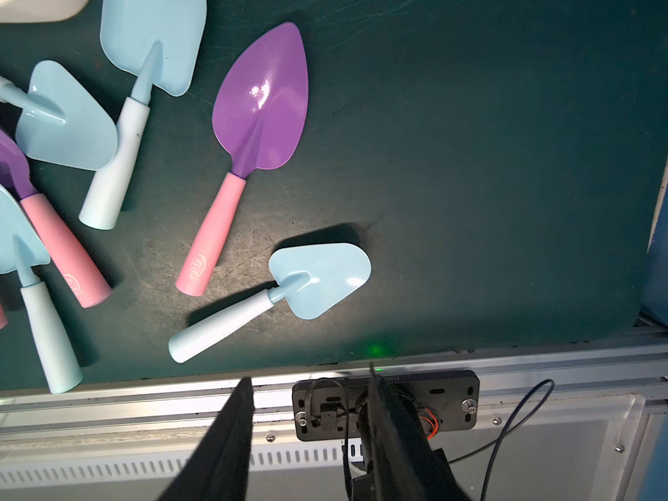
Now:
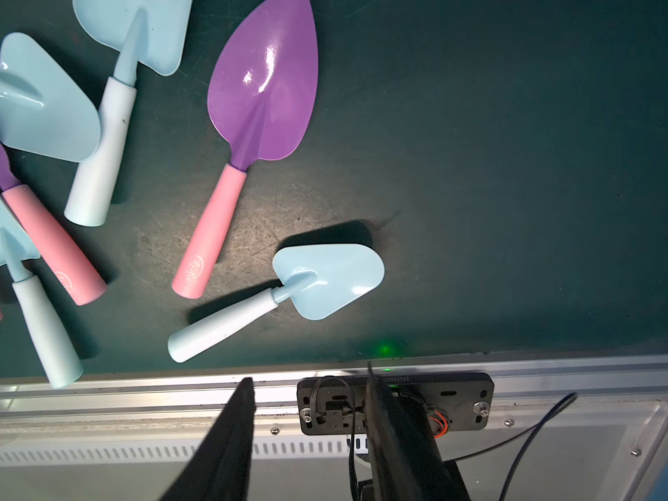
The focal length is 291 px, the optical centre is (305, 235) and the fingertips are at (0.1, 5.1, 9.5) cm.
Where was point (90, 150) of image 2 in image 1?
[106, 159]
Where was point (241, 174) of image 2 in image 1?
[241, 181]
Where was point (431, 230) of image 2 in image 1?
[412, 231]
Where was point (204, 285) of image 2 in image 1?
[205, 286]
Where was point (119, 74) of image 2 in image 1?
[136, 95]
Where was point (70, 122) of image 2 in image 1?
[90, 135]
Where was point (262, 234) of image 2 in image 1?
[259, 237]
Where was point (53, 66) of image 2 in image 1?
[77, 88]
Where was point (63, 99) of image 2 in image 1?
[84, 116]
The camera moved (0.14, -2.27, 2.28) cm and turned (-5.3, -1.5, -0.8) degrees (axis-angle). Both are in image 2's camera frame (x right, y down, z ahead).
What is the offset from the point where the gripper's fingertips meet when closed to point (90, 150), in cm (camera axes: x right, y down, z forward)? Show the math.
Same point in image 1: (106, 159)
Lens distortion: small
Without the rotation = (106, 159) rotated by (5.3, 1.5, 0.8) degrees = (113, 128)
Disparity in x = 113 − 90 = 23 px
Pixels from centre = 113 − 305 = -192 px
Depth = (focal length × move right − pixels from centre × move ahead) / disparity = (291 × 0.14 − (-192) × 2.28) / 23 = (40.74 − (-437.76)) / 23 = 478.5 / 23 = 20.8 cm
Right of the camera ≈ -15.5 cm
Down from the camera ≈ -5.7 cm
Offset = (right, down, depth) − fingertips = (-15.5, -5.7, 20.8) − (0.1, 5.1, 9.5) = (-15.6, -10.8, 11.3) cm
Between the fingers? no
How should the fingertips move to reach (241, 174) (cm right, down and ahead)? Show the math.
Same point in image 1: (241, 181)
Lens distortion: small
Without the rotation = (241, 181) rotated by (5.3, 1.5, 0.8) degrees = (249, 152)
Disparity in y = 152 − 174 = -22 px
Pixels from centre = 152 − 235 = -83 px
Depth = (focal length × move down − pixels from centre × move ahead) / disparity = (291 × (-2.27) − (-83) × 2.28) / (-22) = (-660.57 − (-189.24)) / (-22) = -471.33 / (-22) = 21.4 cm
Right of the camera ≈ -4.7 cm
Down from the camera ≈ -4.2 cm
Offset = (right, down, depth) − fingertips = (-4.7, -4.2, 21.4) − (0.1, 5.1, 9.5) = (-4.8, -9.3, 11.9) cm
Between the fingers? no
